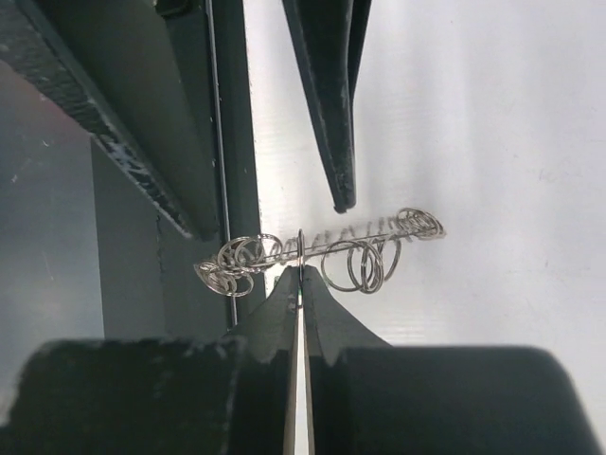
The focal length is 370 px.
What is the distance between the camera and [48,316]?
37.3cm

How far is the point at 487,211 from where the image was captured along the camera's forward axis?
0.29 meters

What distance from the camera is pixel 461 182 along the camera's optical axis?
291 millimetres

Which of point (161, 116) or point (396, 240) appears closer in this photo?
point (161, 116)

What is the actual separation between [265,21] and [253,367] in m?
0.35

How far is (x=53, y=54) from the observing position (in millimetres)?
68

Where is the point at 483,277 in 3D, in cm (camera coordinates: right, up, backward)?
(14.1, -3.5, -28.8)

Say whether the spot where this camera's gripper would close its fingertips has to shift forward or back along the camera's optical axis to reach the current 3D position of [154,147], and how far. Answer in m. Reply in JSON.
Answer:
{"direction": "back", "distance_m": 0.062}

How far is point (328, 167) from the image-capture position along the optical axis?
9.1 cm

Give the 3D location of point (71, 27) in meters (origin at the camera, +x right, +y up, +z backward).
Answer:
(-0.043, 0.038, -0.067)

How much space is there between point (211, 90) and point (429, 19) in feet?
0.64

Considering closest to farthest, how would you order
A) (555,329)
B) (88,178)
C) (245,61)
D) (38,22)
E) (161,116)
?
(38,22)
(161,116)
(555,329)
(245,61)
(88,178)

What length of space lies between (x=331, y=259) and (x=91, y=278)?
0.24 metres

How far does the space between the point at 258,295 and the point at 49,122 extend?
0.28 meters

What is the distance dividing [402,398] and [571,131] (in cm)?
32.3

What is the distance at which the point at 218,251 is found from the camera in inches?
13.18

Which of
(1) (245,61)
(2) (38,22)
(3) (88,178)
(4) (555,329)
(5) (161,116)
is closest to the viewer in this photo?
(2) (38,22)

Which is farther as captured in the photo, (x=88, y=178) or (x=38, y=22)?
(x=88, y=178)

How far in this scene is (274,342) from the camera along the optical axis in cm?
7.7

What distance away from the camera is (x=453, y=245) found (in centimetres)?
29.3

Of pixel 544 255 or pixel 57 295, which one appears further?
pixel 57 295

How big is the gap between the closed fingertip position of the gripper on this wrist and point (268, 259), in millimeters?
179

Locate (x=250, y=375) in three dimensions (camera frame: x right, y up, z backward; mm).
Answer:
(-6, -16, -41)

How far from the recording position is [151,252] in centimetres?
34.6

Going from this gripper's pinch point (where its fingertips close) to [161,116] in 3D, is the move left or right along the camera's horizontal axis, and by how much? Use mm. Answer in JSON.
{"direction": "left", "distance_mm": 35}

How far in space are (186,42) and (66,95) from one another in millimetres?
308

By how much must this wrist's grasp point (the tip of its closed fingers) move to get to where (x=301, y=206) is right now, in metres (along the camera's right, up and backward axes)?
(-0.001, 0.040, -0.170)
